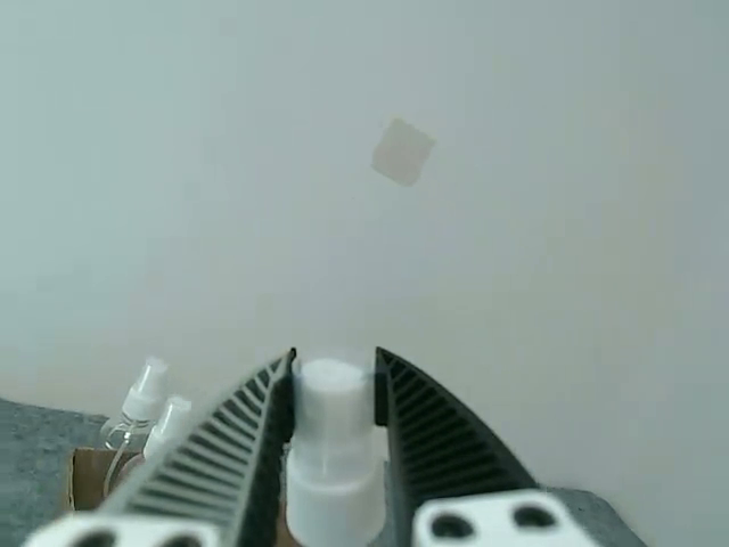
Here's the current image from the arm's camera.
The distance from the camera to the spot at (573, 228) is 684 mm.
Taking depth into account, the spot at (573, 228) and the spot at (56, 310) are 610 mm apart.
Of the spot at (284, 27) and the spot at (38, 509), nearest the camera position is the spot at (38, 509).
Of the spot at (145, 221) and the spot at (639, 27), the one farther from the camera is the spot at (639, 27).
